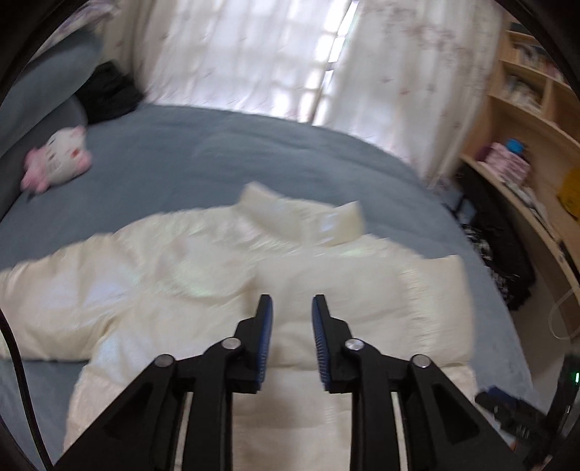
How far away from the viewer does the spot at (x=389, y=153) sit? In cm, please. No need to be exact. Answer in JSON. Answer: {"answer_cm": 107}
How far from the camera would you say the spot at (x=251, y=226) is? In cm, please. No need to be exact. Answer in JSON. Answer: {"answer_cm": 33}
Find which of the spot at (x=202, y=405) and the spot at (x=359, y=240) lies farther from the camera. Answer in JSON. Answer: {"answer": "spot at (x=359, y=240)"}
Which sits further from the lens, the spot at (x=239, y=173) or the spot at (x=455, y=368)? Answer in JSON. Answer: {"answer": "spot at (x=239, y=173)"}
